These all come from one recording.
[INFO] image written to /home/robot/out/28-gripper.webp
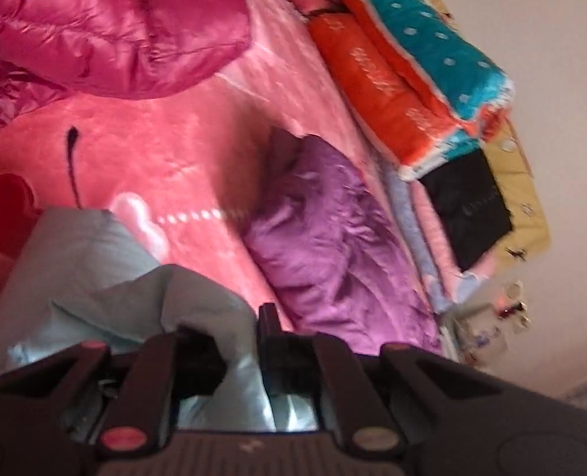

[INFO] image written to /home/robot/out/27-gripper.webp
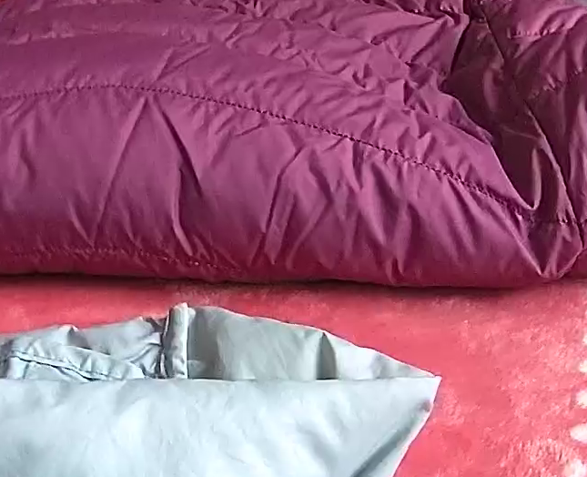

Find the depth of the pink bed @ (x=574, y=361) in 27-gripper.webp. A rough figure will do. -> About 19 cm
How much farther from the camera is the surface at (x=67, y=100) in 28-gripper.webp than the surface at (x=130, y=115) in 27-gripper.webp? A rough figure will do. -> 4 cm
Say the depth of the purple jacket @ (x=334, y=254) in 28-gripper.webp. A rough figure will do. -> About 44 cm
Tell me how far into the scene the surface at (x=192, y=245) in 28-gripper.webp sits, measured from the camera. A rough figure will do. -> About 34 cm
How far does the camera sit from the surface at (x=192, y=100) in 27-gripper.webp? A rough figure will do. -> About 22 cm
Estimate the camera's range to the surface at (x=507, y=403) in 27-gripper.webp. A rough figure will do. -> About 17 cm
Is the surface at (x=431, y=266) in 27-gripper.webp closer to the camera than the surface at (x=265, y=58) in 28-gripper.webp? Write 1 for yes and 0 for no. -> 1
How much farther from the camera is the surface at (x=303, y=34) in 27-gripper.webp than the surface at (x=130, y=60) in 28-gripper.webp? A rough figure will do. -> 9 cm
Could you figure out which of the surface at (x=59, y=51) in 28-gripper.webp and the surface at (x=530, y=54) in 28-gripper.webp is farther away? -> The surface at (x=530, y=54) in 28-gripper.webp
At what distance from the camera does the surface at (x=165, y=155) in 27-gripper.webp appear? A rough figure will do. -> About 21 cm
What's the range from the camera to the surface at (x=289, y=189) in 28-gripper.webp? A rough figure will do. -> About 43 cm
